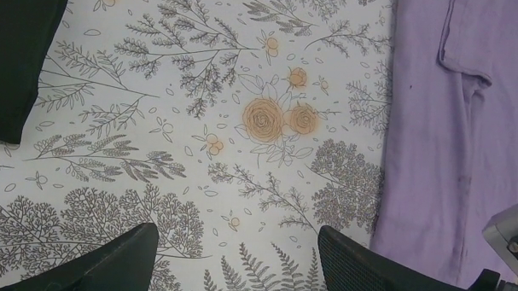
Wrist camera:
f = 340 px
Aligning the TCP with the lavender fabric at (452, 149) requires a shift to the right.
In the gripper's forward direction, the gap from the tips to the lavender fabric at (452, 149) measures 199 mm.
